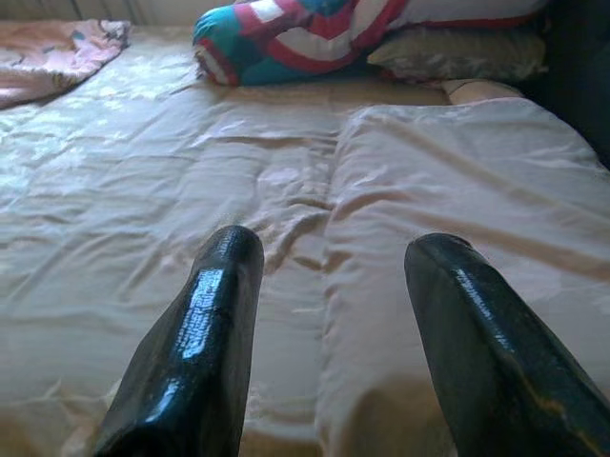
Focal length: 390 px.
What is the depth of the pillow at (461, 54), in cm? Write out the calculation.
Real size ≈ 38.5 cm
Endpoints: (372, 53), (543, 55)
Size in the image = √((543 − 372)² + (55 − 53)²) = 171 px
Distance = focal length × real size / size in the image = 390 × 38.5 / 171 = 87.8 cm
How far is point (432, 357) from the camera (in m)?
0.090
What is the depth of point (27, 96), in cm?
89.4
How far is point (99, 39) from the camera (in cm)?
115.3
